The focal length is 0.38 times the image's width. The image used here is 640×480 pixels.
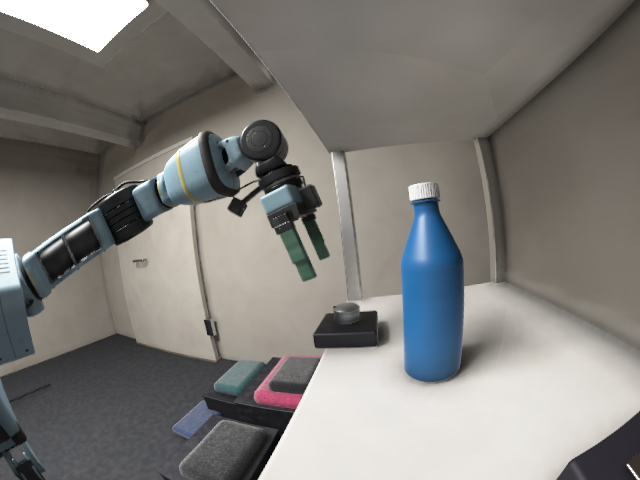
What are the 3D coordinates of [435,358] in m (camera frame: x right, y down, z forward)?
(0.122, 0.125, 0.217)

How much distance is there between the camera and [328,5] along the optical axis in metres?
0.15

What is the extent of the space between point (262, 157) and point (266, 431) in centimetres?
107.9

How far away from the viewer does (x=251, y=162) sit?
0.39 m

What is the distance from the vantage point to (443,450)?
12.4cm

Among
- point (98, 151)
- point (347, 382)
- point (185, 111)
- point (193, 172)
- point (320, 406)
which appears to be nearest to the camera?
point (320, 406)

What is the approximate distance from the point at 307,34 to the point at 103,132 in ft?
8.85

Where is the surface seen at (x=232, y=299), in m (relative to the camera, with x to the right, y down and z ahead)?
(-0.726, 0.494, 1.893)

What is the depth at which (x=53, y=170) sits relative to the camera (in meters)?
1.63

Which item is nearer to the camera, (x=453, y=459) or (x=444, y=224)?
(x=453, y=459)

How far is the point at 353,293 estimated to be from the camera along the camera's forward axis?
0.60 meters

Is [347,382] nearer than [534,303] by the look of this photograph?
Yes

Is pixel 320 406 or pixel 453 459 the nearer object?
pixel 453 459

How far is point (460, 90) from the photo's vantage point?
0.969 feet

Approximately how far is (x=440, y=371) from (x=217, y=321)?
2.10 m

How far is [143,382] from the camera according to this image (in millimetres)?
1409

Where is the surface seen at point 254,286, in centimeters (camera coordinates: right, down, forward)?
(-51.2, 36.4, 183.6)

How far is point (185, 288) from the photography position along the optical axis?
6.277 feet

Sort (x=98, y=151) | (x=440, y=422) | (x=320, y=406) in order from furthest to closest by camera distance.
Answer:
(x=98, y=151) → (x=320, y=406) → (x=440, y=422)

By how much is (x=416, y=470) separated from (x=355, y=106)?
0.47 m

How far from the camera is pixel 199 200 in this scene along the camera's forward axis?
367mm

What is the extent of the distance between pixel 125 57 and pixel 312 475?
2388 millimetres

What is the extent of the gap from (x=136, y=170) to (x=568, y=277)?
3096mm
